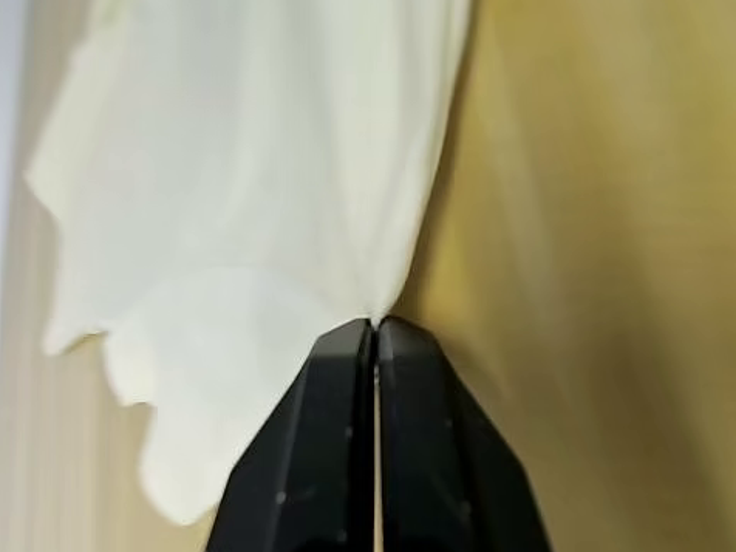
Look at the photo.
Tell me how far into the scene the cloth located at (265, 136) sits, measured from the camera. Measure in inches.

6.0 in

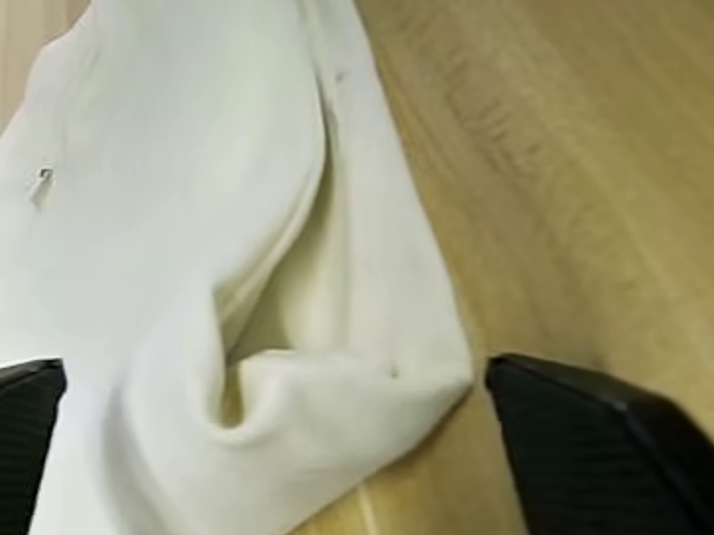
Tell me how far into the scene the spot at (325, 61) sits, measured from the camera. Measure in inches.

5.9 in

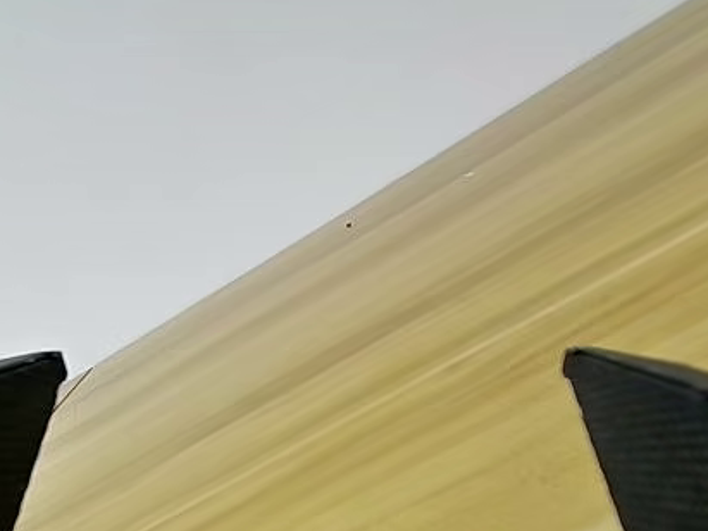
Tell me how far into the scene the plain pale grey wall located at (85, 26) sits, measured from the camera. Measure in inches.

19.9 in

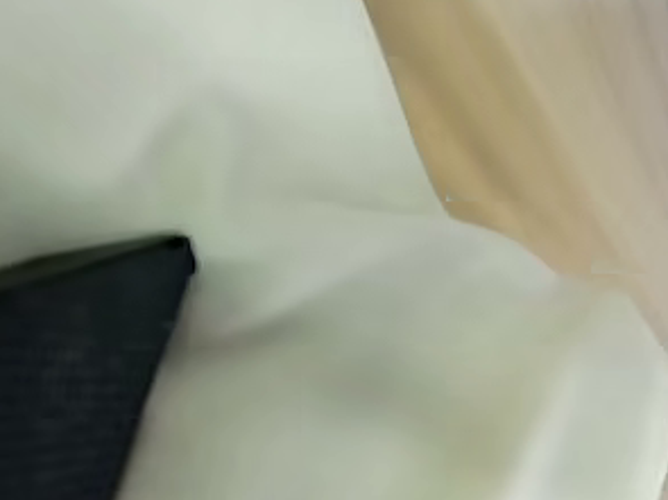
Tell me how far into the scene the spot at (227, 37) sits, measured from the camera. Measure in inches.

4.4 in

